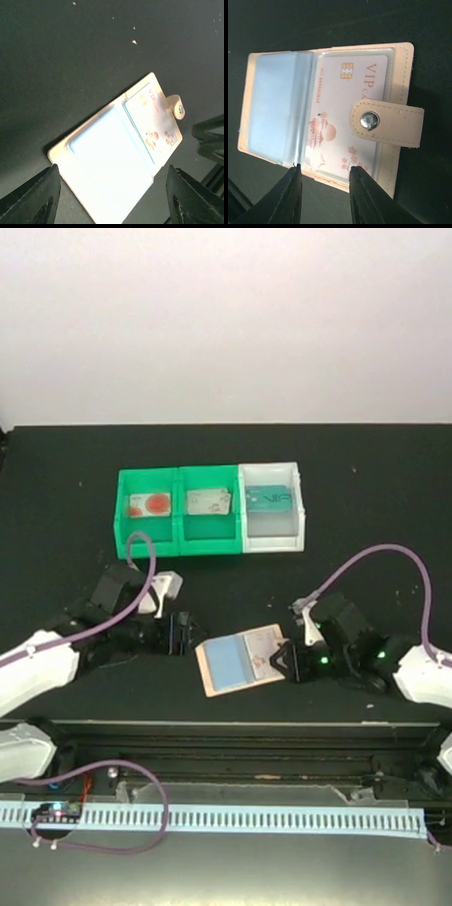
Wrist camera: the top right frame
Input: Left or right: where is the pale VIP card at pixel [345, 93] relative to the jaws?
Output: Right
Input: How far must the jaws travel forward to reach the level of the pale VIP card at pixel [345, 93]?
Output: Approx. 5.3cm
